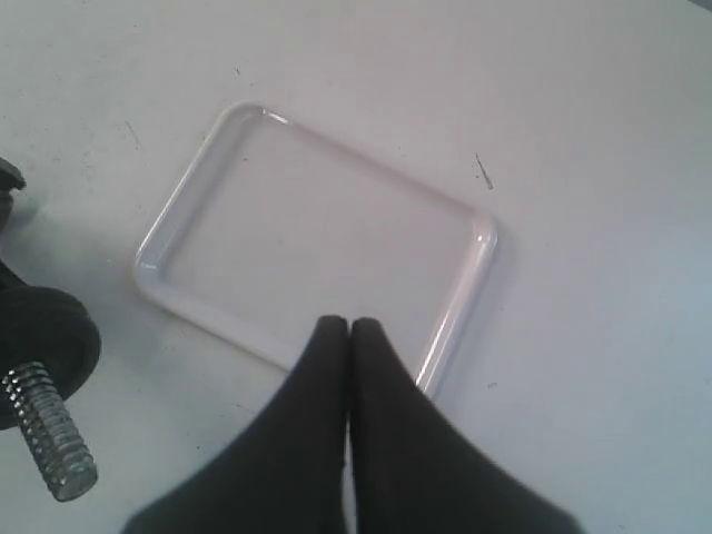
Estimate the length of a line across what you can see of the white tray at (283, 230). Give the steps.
Actual size ≈ 27.4 cm
Opposite edges: (175, 190), (461, 327)
Apparent size = √((461 − 175)² + (327 − 190)²) = 317 px
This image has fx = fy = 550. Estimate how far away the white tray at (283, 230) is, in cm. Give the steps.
Depth = focal length × actual size / apparent size = 550 × 27.4 / 317 = 47.5 cm
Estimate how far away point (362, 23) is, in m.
0.535
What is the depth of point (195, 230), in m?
0.477
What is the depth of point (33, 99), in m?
0.513
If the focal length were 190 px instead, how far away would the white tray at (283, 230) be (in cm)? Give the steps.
Depth = focal length × actual size / apparent size = 190 × 27.4 / 317 = 16.4 cm
